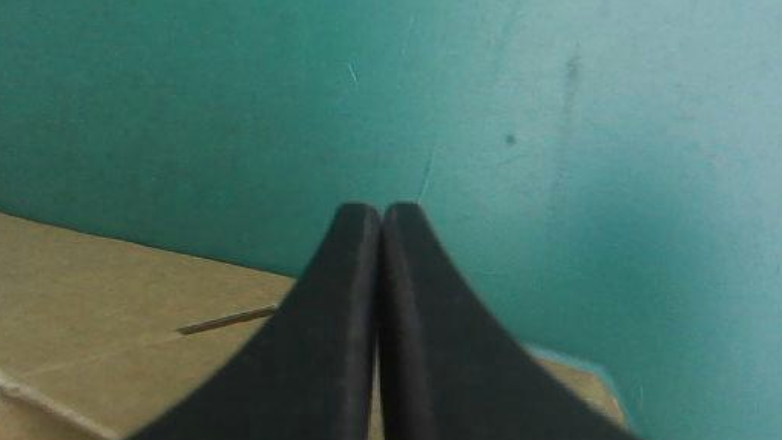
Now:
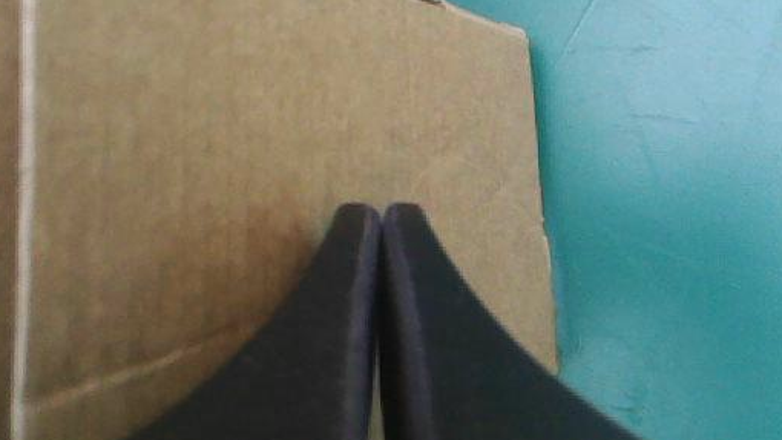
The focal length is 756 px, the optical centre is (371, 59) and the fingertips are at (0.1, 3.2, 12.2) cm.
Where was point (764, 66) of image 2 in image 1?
[549, 225]
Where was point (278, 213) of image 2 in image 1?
out of view
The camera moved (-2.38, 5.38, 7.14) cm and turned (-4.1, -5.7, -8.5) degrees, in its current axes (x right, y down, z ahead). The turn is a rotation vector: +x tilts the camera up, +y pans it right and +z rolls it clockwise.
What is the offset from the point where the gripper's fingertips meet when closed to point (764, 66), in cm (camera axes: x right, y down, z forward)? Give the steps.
In image 1: (549, 225)
Lens distortion: small
Corrected for the turn = (549, 225) rotated by (4.1, 5.7, 8.5) degrees = (604, 203)
Parallax in x = 604 - 764 = -160 px
Pixels from centre = 604 - 371 = 233 px
Depth = (focal length * move right - pixels from centre * move ahead) / parallax = (756 * (-2.38) - 233 * 7.14) / (-160) = (-1799.28 - 1663.62) / (-160) = -3462.9 / (-160) = 21.6 cm
Right of the camera = (x - centre x) * depth / focal length = (764 - 371) * 21.6 / 756 = 11.2 cm
Down from the camera = (y - centre y) * depth / focal length = (66 - 59) * 21.6 / 756 = 0.2 cm
From the fingertips = (right, down, depth) - fingertips = (11.2, 0.2, 21.6) - (0.1, 3.2, 12.2) = (11.1, -3.0, 9.4) cm
If I closed now, would that point be between the fingertips? no
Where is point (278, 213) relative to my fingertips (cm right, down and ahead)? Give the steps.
In image 1: out of view, so can't triangulate
Estimated depth ≈ 11.7 cm
Right of the camera = (x - centre x) * depth / focal length = (278 - 371) * 11.7 / 756 = -1.4 cm
Down from the camera = (y - centre y) * depth / focal length = (213 - 59) * 11.7 / 756 = 2.4 cm
From the fingertips = (right, down, depth) - fingertips = (-1.4, 2.4, 11.7) - (0.1, 3.2, 12.2) = (-1.5, -0.8, -0.5) cm
If I closed now, would that point be between the fingertips? yes
